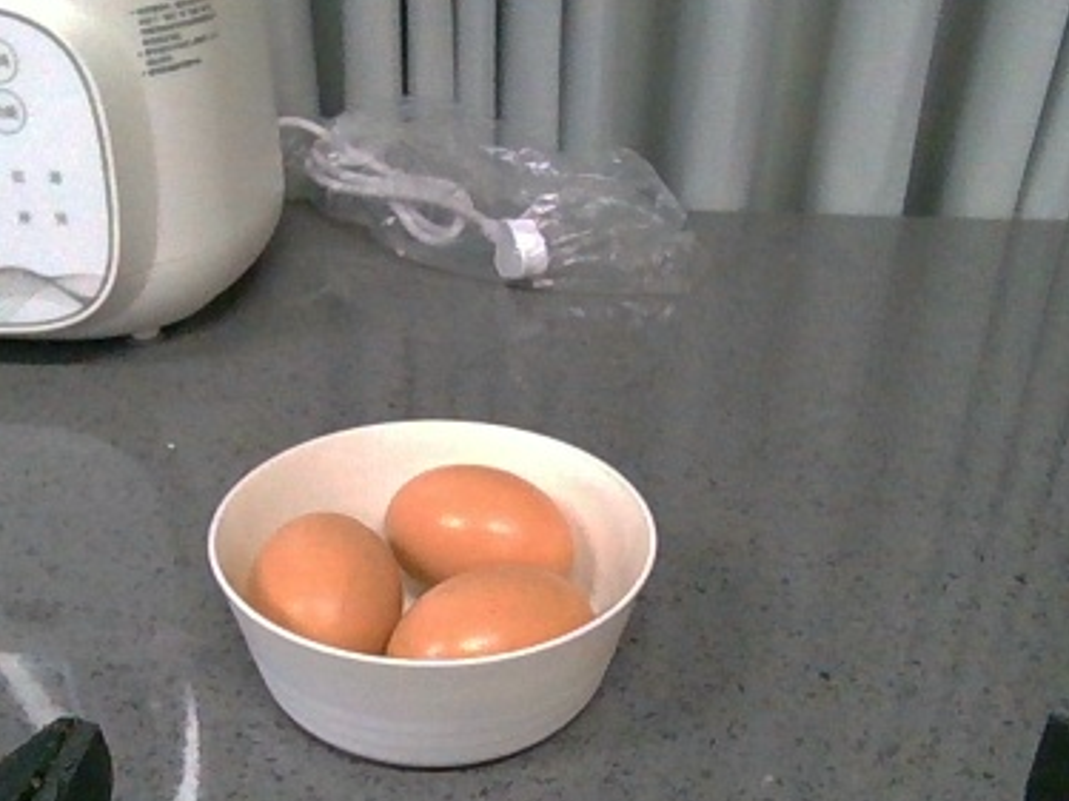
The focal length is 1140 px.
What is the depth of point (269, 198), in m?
0.568
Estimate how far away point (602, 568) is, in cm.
32.3
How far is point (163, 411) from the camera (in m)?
0.467
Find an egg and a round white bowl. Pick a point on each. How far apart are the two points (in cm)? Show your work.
Egg: at (323, 574), depth ≈ 29.3 cm
Round white bowl: at (400, 711), depth ≈ 27.0 cm
Offset across the image ≈ 3.7 cm
Depth offset = 29.3 − 27.0 = 2.3 cm
Straight-line distance = √(offset across the image² + depth offset²) = √(3.7² + 2.3²) = 4.4 cm
